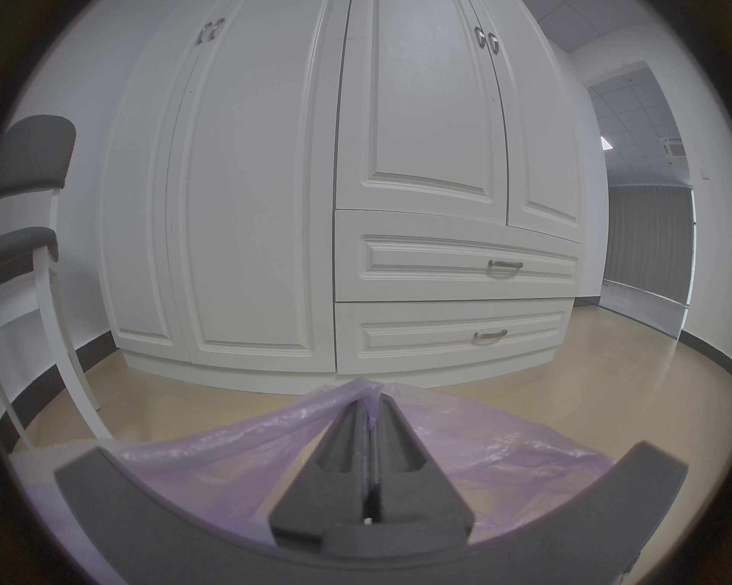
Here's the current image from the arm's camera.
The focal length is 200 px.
- Seen from the camera, which is farther off, point [410, 311] or point [510, 380]?
- Point [510, 380]
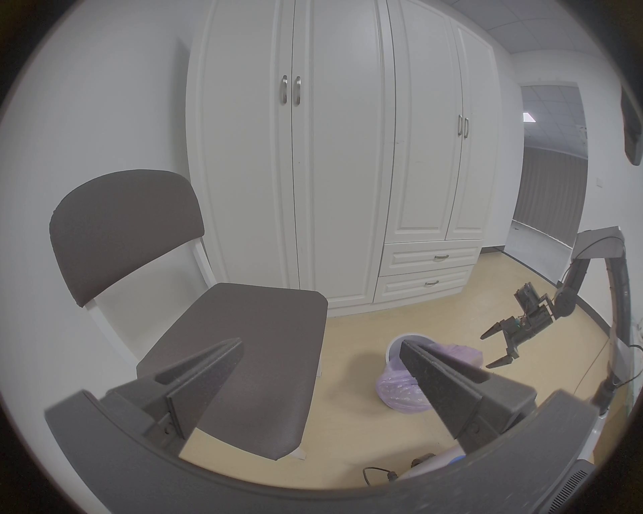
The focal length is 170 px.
- Seen from the camera, which is farther off, point [308, 277] or point [314, 368]?
- Point [308, 277]
